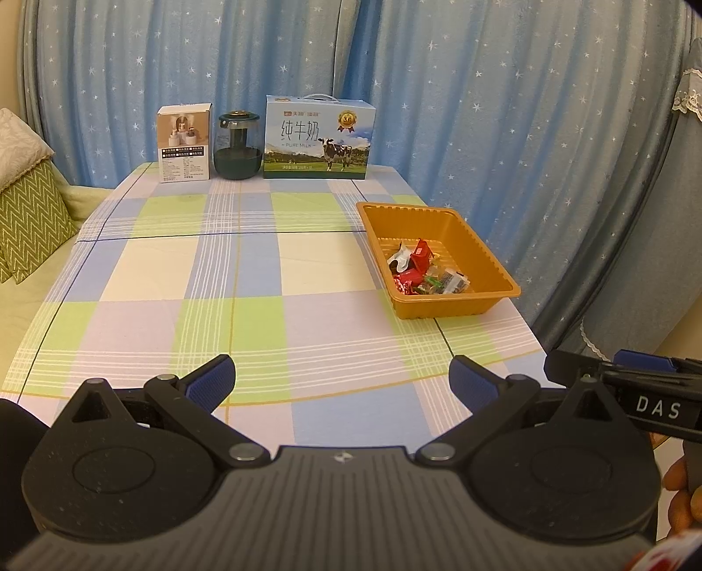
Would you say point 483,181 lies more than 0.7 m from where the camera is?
yes
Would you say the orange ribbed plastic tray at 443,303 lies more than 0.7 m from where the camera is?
no
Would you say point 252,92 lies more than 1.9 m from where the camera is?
no
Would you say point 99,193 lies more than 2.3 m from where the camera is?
no
